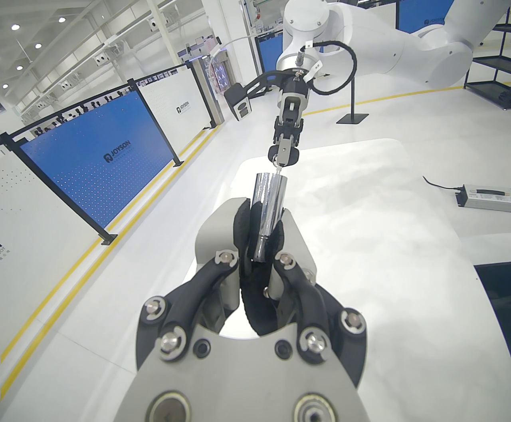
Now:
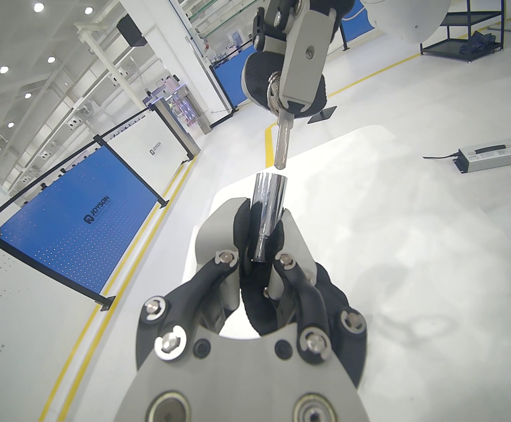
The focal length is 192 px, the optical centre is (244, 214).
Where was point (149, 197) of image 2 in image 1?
[166, 153]
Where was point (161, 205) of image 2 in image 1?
[175, 164]
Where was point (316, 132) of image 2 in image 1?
[342, 133]
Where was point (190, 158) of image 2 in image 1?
[212, 126]
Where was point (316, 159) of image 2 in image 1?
[337, 154]
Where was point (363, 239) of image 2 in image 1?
[356, 218]
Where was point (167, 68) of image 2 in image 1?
[212, 27]
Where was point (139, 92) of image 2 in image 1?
[175, 44]
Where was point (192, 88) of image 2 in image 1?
[232, 55]
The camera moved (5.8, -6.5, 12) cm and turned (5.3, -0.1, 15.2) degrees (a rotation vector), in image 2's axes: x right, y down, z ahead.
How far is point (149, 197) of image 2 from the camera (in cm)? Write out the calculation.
In image 1: (166, 153)
Lens distortion: small
With the camera's turn undone = (166, 153) rotated by (-5.3, 0.1, -15.2) degrees = (157, 194)
Parallax in x = 157 - 149 = 8 px, too small to triangulate
Estimated depth: about 270.2 cm
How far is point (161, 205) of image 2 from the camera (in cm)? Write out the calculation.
In image 1: (175, 164)
Lens distortion: small
With the camera's turn undone = (175, 164) rotated by (-5.3, 0.1, -15.2) degrees = (168, 202)
Parallax in x = 168 - 161 = 7 px, too small to triangulate
Estimated depth: about 287.2 cm
